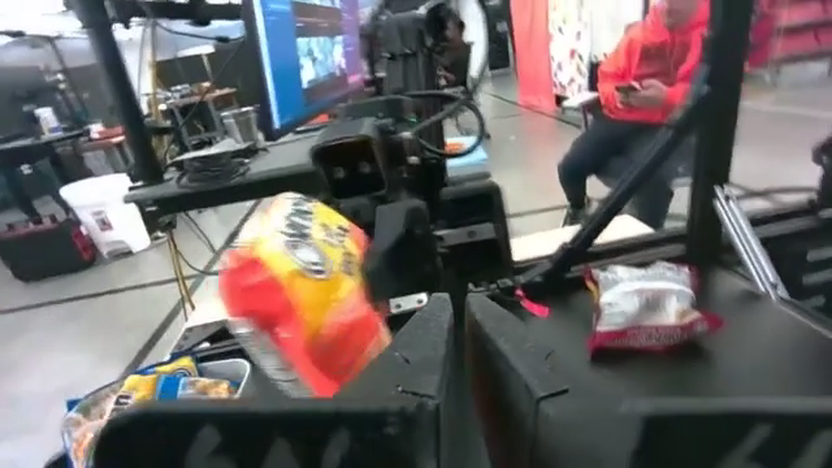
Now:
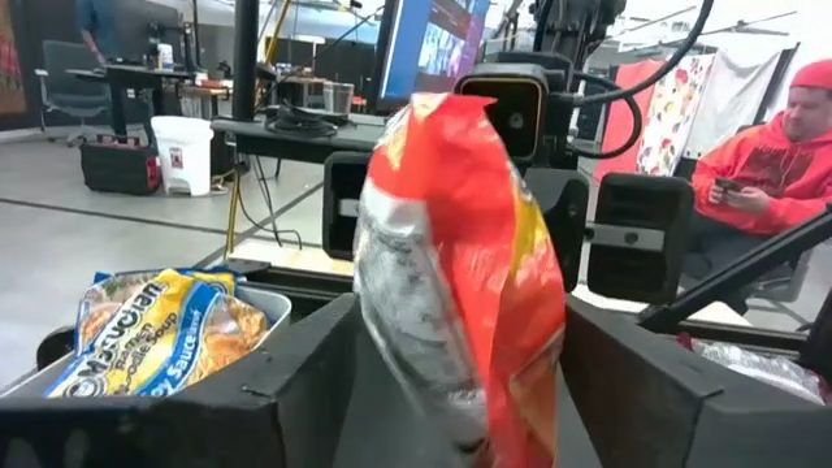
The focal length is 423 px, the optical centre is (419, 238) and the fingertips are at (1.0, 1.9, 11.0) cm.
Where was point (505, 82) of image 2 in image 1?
[345, 142]
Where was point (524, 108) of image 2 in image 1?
[366, 158]
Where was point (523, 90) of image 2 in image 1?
[360, 145]
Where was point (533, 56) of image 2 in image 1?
[373, 103]
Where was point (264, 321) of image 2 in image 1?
[231, 387]
